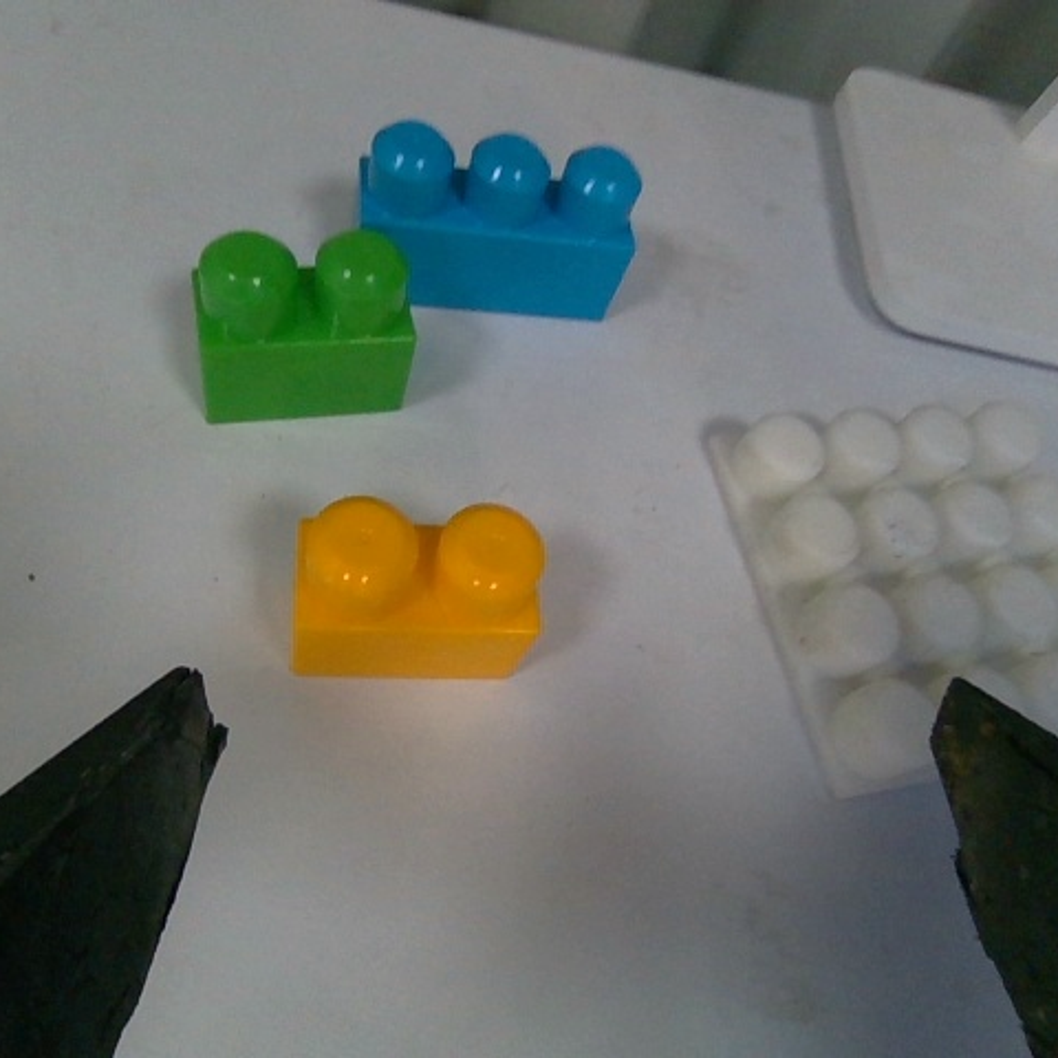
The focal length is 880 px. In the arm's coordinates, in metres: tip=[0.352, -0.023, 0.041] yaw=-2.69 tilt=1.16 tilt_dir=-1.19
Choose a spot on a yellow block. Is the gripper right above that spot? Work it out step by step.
Yellow block: at (419, 587)
Spot straight below the gripper: (412, 969)
Error right in the image ≈ -0.008 m
Error up in the image ≈ 0.080 m
Image right, in the arm's axes = (cos(yaw), sin(yaw)) = (cos(-2.69), sin(-2.69)) = (-0.900, -0.436)
Image up, in the arm's axes = (-sin(yaw), cos(yaw)) = (0.436, -0.900)
Move = error right × image right + error up × image up = -0.008 × (-0.900, -0.436) + 0.080 × (0.436, -0.900) = (0.042, -0.069) m
Target = tip + move = (0.352, -0.023) + (0.042, -0.069) = (0.394, -0.092) m
Distance to move = √(0.042² + (-0.069)²) = 0.081 m
Lined up (within 0.02 m)? 0.081 ≥ 0.02, so no
